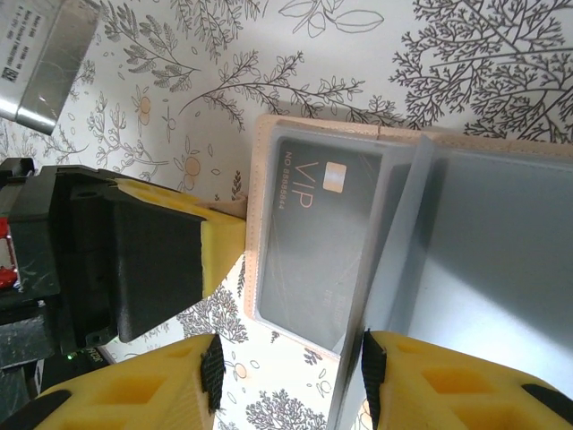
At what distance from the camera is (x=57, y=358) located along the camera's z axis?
290 mm

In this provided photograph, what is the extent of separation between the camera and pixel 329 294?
5.88 inches

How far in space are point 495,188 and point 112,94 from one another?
0.242 meters

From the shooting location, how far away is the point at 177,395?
2.38 inches

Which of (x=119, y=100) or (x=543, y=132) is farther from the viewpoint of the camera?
(x=119, y=100)

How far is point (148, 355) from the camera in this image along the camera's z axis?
7.6cm

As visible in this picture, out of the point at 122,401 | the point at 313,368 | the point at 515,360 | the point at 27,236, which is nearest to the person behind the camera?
the point at 122,401

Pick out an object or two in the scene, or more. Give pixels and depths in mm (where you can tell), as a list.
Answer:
- clear sleeve leaf (403, 251)
- dark VIP card (313, 233): 149 mm

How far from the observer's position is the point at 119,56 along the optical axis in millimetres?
232

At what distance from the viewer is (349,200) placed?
0.448 feet

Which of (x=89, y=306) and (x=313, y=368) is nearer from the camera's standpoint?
(x=89, y=306)

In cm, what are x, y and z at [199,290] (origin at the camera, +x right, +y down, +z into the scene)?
(-3.7, 3.2, 14.5)

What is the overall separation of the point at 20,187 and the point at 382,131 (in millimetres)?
131

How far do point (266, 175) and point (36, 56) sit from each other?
9.1cm

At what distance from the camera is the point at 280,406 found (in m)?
0.189

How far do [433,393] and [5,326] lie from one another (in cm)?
10.7

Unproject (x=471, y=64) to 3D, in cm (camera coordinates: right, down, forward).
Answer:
(6.1, -5.0, 11.6)

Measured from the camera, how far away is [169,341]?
243mm
